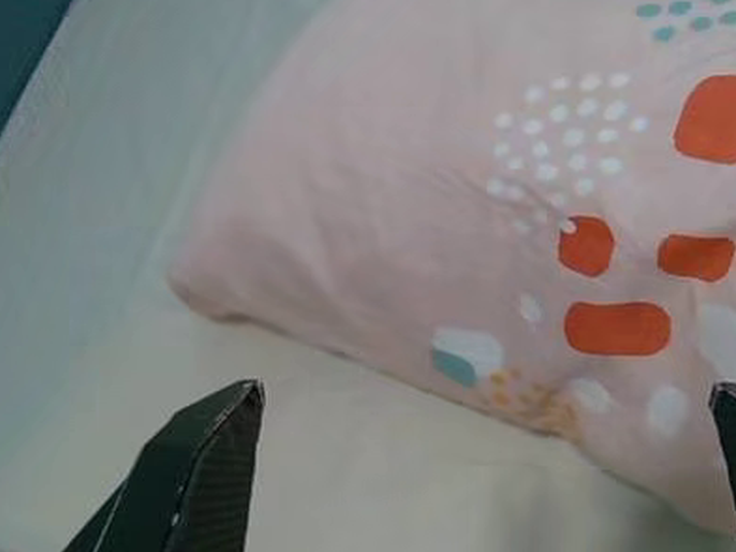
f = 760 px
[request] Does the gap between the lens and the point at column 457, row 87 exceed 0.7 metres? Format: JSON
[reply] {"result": false}
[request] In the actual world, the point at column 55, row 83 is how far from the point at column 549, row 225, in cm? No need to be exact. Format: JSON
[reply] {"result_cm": 91}
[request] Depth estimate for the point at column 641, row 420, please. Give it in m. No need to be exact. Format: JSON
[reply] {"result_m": 0.29}
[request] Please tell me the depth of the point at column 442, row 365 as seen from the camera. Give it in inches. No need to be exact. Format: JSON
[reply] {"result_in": 14}
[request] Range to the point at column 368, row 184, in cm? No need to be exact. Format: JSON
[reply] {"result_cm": 37}
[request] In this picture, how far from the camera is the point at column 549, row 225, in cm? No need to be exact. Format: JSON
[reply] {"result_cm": 30}
